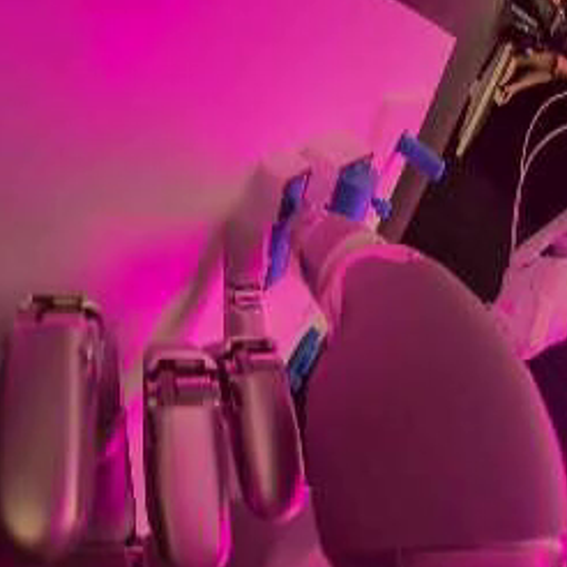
3D distance between the surface at x=77, y=240 and the surface at x=227, y=256: 2.7 inches.
nearest pick (the surface at x=215, y=3, the surface at x=217, y=247): The surface at x=215, y=3.
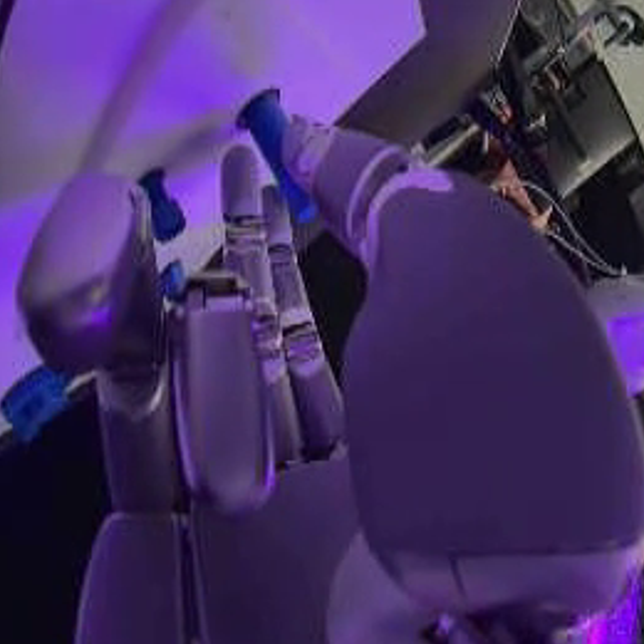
3D distance between the surface at x=382, y=85 and the surface at x=622, y=130: 55.3 inches.
nearest pick (the surface at x=271, y=90, the surface at x=169, y=8): The surface at x=169, y=8.
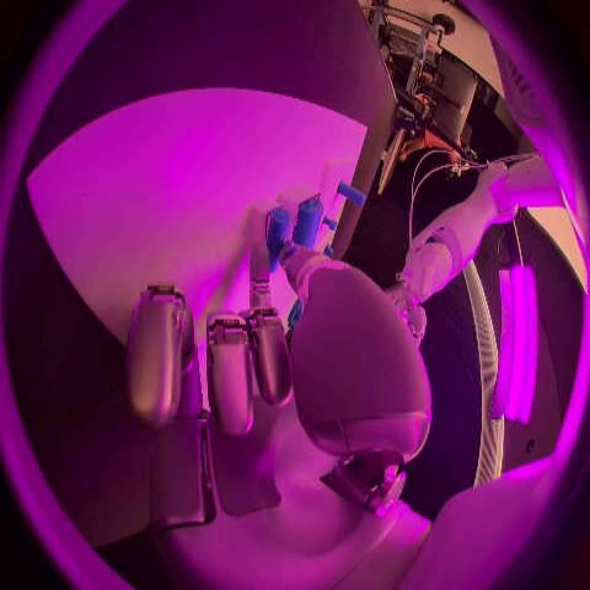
3D distance between the surface at x=248, y=138 and the surface at x=295, y=134: 1.9 inches.
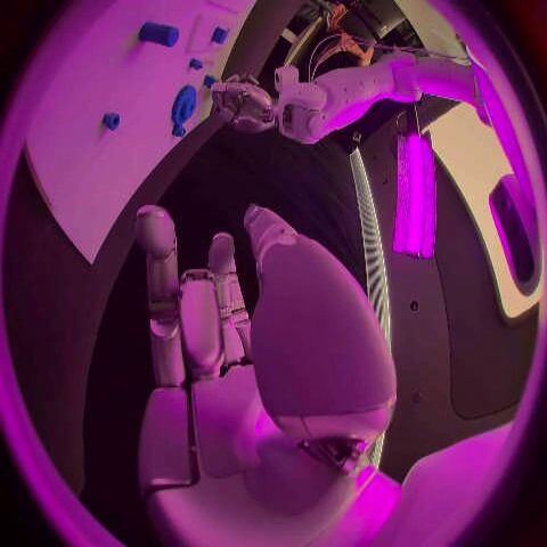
3D distance between the surface at x=366, y=157 and the surface at x=354, y=264: 71.5 inches.
